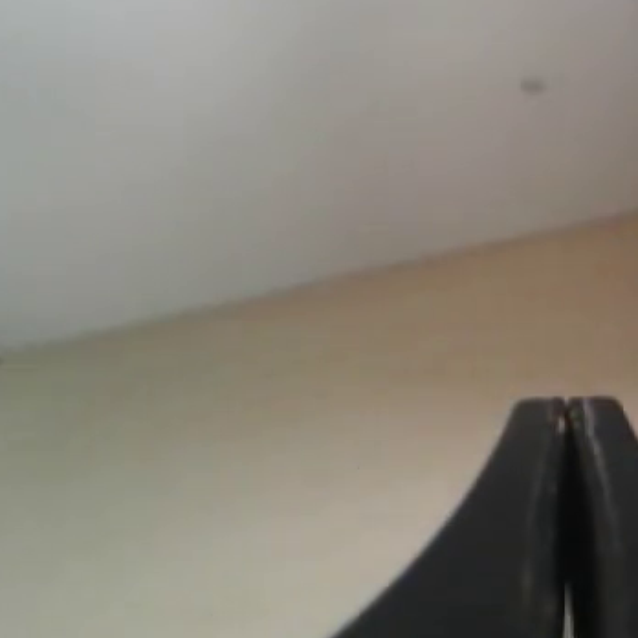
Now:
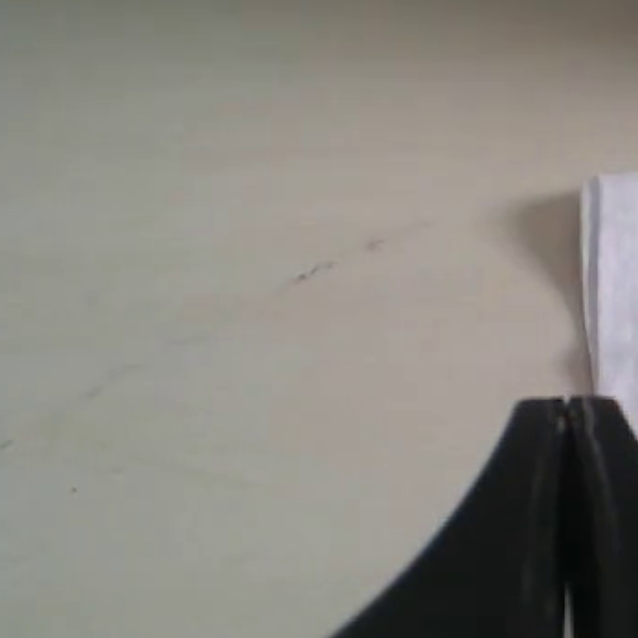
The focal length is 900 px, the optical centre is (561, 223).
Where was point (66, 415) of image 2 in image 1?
out of view
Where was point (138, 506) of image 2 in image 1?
out of view
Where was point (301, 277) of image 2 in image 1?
out of view
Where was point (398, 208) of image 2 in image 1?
hidden
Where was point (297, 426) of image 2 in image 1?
out of view
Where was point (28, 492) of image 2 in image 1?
out of view
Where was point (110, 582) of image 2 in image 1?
out of view
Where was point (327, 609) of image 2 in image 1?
out of view
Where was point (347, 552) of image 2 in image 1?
out of view
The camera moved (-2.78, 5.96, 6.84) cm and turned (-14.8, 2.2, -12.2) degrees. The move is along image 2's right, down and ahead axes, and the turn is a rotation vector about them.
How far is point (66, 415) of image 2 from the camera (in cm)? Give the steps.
Match in image 1: out of view, so can't triangulate
Depth by eye ≈ 28.2 cm
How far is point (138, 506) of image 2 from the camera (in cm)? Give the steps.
Match in image 1: out of view, so can't triangulate
Depth by eye ≈ 26.3 cm
